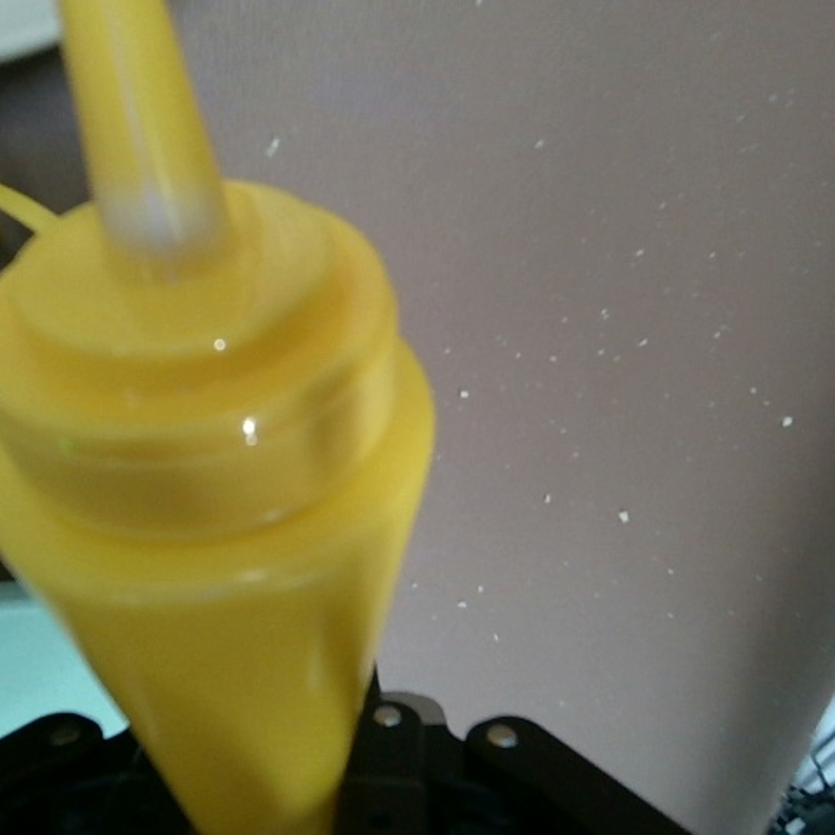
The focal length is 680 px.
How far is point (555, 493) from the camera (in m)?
0.262
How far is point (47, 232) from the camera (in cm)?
14.7
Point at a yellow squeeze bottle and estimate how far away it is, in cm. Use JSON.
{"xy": [202, 392], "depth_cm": 13.1}
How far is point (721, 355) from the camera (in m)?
0.258
